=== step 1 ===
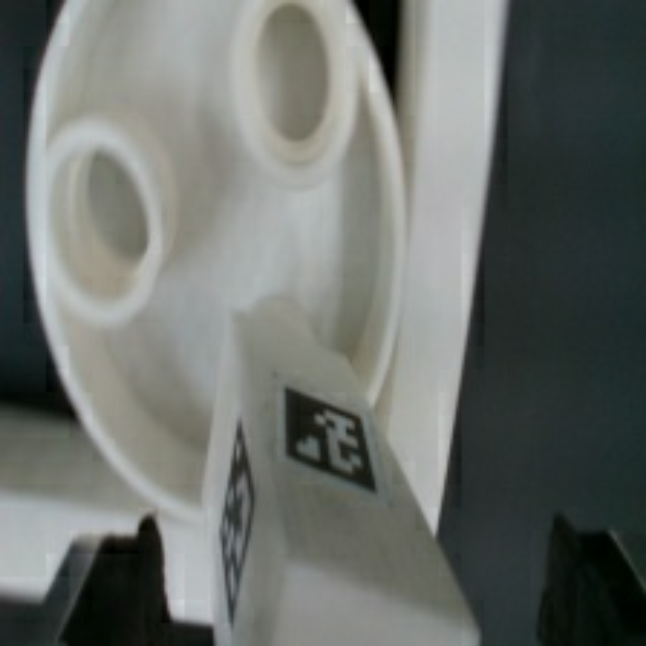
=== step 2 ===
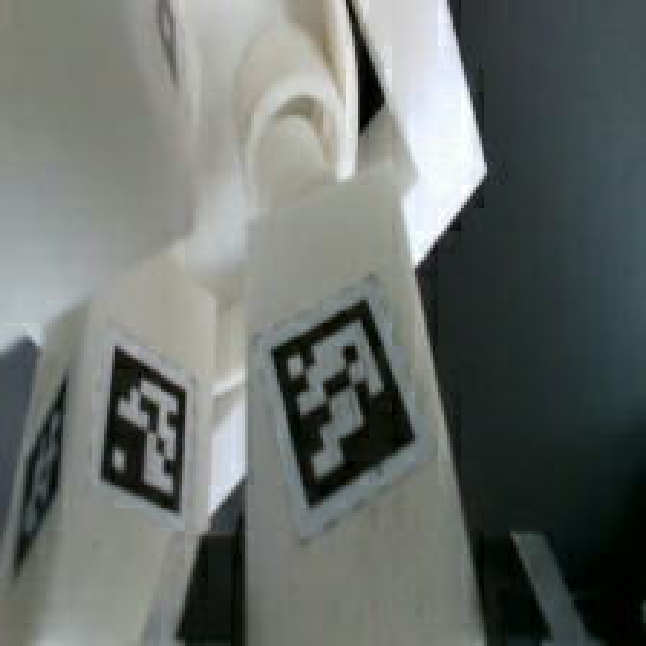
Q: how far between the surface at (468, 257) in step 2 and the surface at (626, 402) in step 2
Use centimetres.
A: 18.7
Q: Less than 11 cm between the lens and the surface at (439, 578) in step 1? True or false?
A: true
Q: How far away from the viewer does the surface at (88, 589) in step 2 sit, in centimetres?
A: 9.0
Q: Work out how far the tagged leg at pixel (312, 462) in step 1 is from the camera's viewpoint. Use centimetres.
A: 9.7
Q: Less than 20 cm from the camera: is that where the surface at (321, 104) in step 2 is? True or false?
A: true
